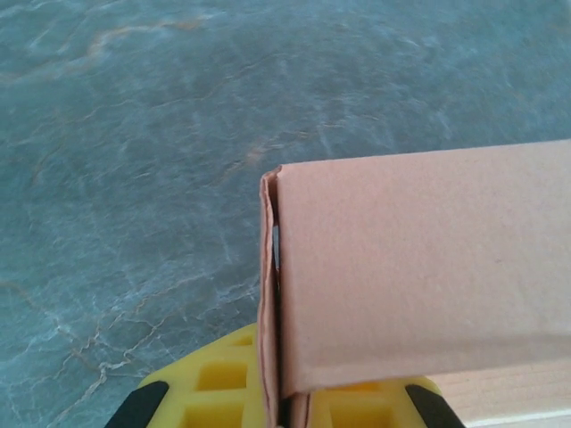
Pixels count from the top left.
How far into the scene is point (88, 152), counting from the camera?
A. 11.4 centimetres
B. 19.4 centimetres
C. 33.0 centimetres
B.
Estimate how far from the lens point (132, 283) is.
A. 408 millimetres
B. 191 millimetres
B.
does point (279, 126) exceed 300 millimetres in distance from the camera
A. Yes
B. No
B.
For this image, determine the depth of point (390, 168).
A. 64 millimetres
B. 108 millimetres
A.
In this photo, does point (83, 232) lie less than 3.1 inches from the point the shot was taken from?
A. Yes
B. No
B.
